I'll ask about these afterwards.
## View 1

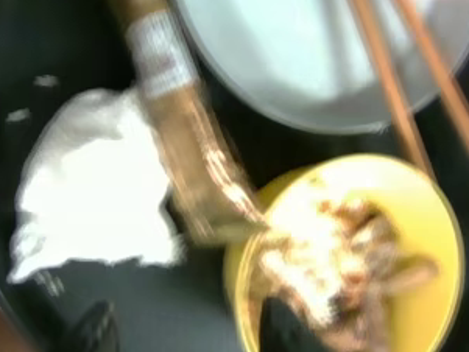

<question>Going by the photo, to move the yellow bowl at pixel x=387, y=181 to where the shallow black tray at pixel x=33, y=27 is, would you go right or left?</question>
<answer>left</answer>
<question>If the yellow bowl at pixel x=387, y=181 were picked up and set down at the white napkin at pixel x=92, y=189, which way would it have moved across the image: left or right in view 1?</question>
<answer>left</answer>
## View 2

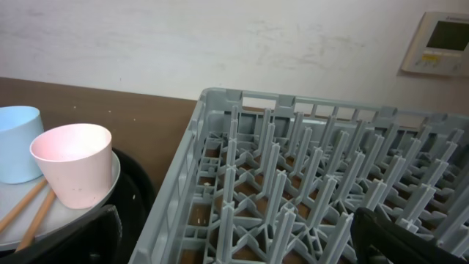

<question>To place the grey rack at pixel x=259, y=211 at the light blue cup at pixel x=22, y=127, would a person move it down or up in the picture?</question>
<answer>up</answer>
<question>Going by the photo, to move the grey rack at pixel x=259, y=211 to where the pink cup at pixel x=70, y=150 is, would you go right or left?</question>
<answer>left</answer>
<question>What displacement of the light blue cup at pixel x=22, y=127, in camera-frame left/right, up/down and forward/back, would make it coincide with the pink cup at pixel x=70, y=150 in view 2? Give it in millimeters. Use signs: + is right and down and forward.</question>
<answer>(50, 27, 12)</answer>
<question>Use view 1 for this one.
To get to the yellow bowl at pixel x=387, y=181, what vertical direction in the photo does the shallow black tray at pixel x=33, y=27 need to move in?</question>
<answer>down</answer>
